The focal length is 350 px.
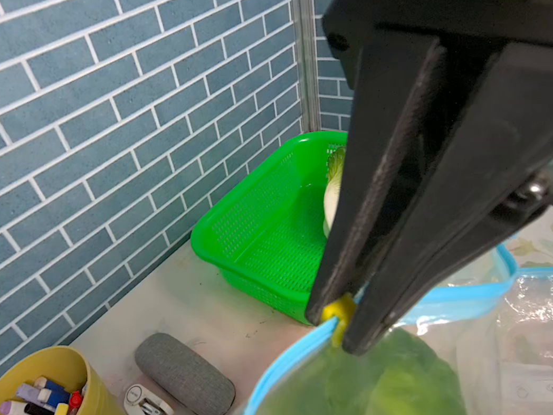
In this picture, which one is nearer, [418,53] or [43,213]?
[418,53]

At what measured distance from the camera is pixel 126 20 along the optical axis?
49.9 cm

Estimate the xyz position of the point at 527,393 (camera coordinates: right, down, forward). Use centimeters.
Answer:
(26.3, 18.6, 41.2)

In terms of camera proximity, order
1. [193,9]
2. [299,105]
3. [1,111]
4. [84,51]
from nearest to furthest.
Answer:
[1,111], [84,51], [193,9], [299,105]

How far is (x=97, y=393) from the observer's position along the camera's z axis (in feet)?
1.032

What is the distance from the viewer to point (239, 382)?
0.450 m

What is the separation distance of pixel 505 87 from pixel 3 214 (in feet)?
1.743

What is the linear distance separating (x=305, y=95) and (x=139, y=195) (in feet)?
1.697

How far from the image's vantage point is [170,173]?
25.03 inches

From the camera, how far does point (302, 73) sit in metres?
0.901

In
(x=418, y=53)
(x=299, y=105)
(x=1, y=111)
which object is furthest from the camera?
(x=299, y=105)

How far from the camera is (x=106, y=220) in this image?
549 mm

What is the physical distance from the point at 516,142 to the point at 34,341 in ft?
2.048

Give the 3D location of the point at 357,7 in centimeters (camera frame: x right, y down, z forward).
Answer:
(2.1, -5.2, 10.5)

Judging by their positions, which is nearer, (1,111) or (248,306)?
(1,111)

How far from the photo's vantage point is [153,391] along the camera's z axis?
45.5 cm

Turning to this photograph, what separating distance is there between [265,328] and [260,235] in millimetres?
191

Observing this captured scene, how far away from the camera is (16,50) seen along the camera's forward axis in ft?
1.290

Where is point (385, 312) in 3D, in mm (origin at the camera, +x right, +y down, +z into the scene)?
(29, 27, 101)

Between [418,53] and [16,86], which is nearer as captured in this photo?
[418,53]

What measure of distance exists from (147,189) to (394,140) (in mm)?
568

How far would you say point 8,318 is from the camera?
0.453 meters
